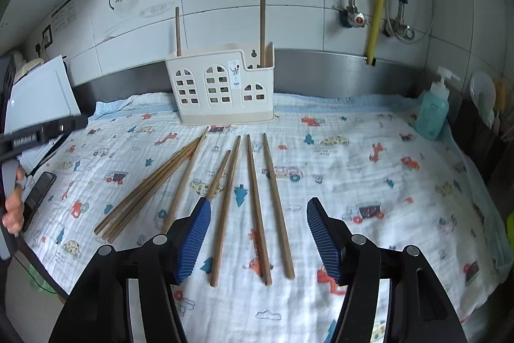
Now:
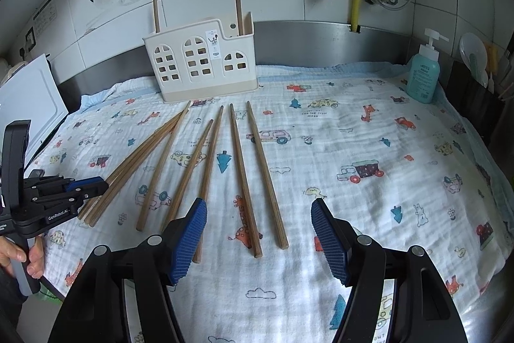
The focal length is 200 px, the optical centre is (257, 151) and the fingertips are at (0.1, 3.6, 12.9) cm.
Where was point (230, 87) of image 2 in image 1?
[248, 116]
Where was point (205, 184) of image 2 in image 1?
[223, 216]
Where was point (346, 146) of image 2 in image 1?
[353, 187]
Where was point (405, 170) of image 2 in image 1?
[404, 212]
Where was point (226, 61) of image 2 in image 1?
[246, 92]
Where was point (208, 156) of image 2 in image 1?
[225, 188]
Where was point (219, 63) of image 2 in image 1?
[239, 93]
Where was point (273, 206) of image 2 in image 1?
[283, 240]
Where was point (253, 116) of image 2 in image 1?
[269, 150]
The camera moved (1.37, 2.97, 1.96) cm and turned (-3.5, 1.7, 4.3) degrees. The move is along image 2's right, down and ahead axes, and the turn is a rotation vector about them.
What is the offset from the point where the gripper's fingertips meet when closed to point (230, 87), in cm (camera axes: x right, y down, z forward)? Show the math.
Match in image 1: (248, 116)
Lens distortion: too large to triangulate
Estimated depth ≈ 34.3 cm
Right of the camera ≈ -4.8 cm
Down from the camera ≈ -11.4 cm
From the fingertips = (right, down, depth) - fingertips = (-4.8, -11.4, 34.3) - (0.1, 3.6, 12.9) = (-4.9, -15.0, 21.4) cm
Between the fingers? no
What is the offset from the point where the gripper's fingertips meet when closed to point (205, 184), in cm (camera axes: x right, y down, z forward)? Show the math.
Match in image 1: (223, 216)
Lens distortion: too large to triangulate
Estimated depth ≈ 19.6 cm
Right of the camera ≈ -5.3 cm
Down from the camera ≈ 3.4 cm
From the fingertips = (right, down, depth) - fingertips = (-5.3, 3.4, 19.6) - (0.1, 3.6, 12.9) = (-5.4, -0.2, 6.7) cm
Between the fingers? no
